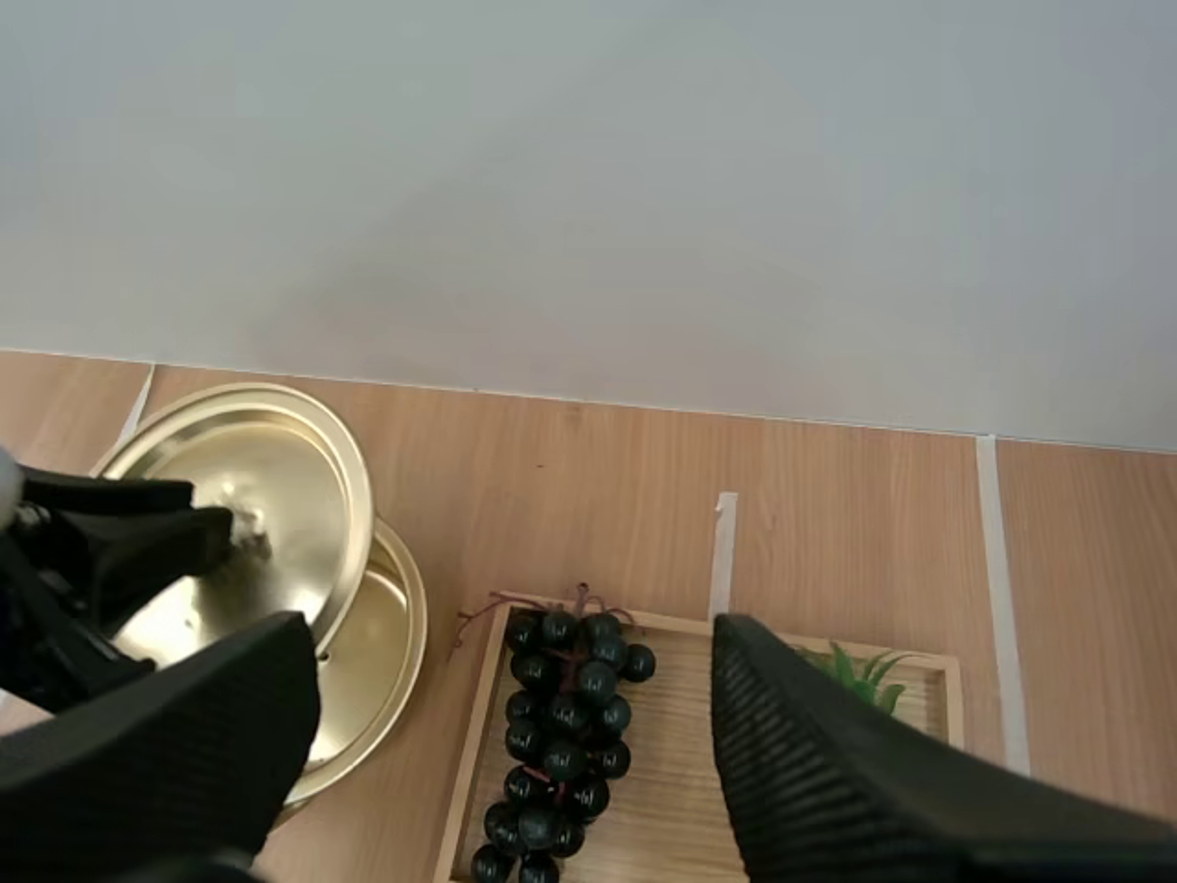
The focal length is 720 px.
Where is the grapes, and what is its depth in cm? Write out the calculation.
Pixel: (561, 738)
Edges: (504, 734), (630, 753)
Apparent size = √((630 - 504)² + (753 - 734)²) = 127 px
Real size ≈ 6.6 cm
Distance from the camera = focal length · real size / apparent size = 720 · 6.6 / 127 = 37.4 cm
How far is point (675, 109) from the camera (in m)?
0.286
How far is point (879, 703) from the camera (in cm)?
35.3
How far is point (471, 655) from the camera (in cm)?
44.2
